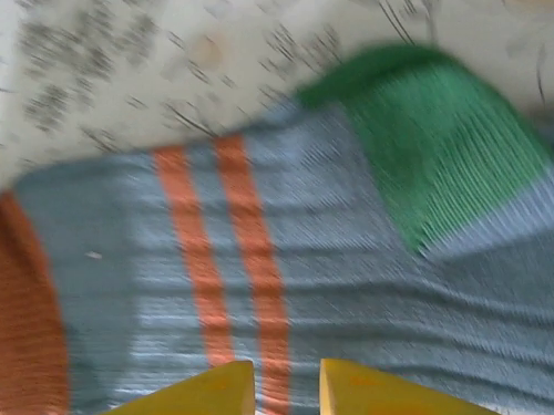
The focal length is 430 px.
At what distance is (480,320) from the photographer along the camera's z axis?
12.1cm

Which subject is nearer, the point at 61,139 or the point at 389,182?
the point at 389,182

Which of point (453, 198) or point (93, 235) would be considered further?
point (93, 235)

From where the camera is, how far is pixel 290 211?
0.125 m

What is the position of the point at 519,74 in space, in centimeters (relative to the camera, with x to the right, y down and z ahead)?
(6.2, -3.4, 11.0)

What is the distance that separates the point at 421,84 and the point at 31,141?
0.131 metres

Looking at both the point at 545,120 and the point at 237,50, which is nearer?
the point at 545,120

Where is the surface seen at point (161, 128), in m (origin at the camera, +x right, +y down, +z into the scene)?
(-0.037, -0.025, 0.139)

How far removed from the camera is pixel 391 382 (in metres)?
0.077

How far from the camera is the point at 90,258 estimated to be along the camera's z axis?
14.8 centimetres

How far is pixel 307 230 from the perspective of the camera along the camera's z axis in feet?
0.409

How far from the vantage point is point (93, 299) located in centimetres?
15.1

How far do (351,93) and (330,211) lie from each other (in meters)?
0.032

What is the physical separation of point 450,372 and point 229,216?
0.081 metres

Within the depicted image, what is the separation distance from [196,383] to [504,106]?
3.57 inches

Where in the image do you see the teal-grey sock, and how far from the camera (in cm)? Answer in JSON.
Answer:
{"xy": [313, 283], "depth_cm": 13.0}

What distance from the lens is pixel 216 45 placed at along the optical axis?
129mm

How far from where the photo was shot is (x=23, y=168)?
0.156 m
